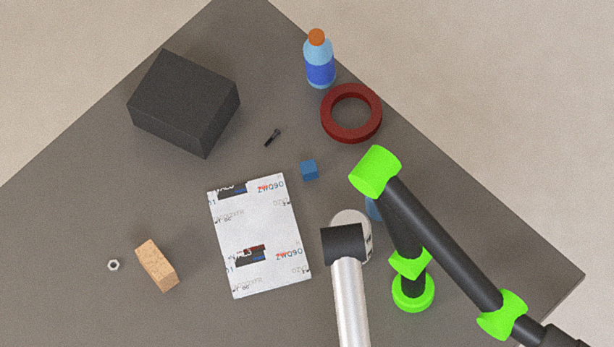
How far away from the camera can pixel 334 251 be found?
2117mm

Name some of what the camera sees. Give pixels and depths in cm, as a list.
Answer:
- book (258,236): 287.0 cm
- box (184,103): 289.7 cm

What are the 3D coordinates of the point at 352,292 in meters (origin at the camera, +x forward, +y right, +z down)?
(2.119, 0.060, 0.158)

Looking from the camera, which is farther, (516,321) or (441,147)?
(441,147)

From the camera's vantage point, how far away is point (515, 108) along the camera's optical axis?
3934 mm

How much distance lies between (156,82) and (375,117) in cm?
40.6

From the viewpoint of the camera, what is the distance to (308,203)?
2902 millimetres

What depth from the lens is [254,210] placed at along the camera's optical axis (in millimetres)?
2890

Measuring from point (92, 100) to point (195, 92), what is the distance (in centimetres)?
116.1

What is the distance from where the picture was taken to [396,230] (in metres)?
2.535

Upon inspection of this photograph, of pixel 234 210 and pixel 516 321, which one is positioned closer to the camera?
pixel 516 321

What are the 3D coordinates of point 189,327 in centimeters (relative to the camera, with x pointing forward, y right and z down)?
(282.3, -20.8, 27.3)

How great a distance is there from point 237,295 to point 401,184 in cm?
52.0

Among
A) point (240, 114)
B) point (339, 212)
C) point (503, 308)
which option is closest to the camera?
point (503, 308)

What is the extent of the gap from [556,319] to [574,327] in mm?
45

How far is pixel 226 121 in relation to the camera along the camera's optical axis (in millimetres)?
2962

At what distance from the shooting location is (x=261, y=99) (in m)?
2.992

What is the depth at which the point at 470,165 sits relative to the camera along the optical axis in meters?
3.881
